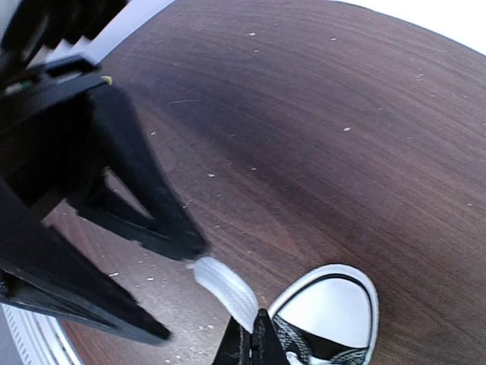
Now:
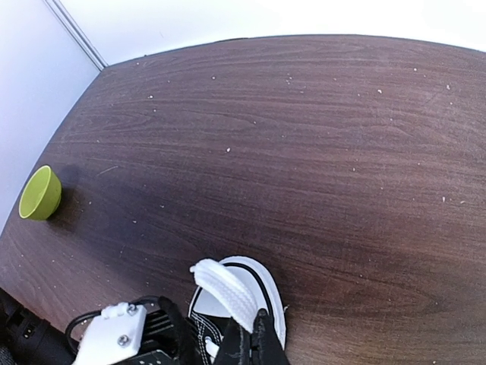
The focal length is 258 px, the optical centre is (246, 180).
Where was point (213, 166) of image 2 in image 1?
[326, 142]
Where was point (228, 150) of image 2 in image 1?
[346, 129]
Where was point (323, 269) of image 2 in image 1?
[418, 301]
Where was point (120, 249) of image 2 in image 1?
[184, 203]
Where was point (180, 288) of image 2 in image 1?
[255, 276]
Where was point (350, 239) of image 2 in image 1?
[449, 277]
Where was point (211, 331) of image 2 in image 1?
[299, 348]
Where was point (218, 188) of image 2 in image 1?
[329, 170]
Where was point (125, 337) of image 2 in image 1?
moved
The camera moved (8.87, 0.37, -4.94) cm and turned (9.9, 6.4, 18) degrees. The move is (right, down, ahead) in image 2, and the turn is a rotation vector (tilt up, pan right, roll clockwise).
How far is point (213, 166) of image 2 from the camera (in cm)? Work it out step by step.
Match in image 1: (326, 142)
Lens distortion: small
Without the rotation = (326, 142) rotated by (-9.9, -6.4, -18) degrees = (287, 169)
Disparity in x = 287 − 213 = 74 px
Pixels from centre = 287 − 246 = 41 px
Depth = (focal length × move right − pixels from centre × move ahead) ÷ disparity = (258 × 8.87 − 41 × (-4.94)) ÷ 74 = (2288.46 − (-202.54)) ÷ 74 = 2491 ÷ 74 = 33.7 cm
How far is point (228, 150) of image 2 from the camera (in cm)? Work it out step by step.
Match in image 1: (346, 129)
Lens distortion: too large to triangulate
Estimated depth ≈ 33.6 cm
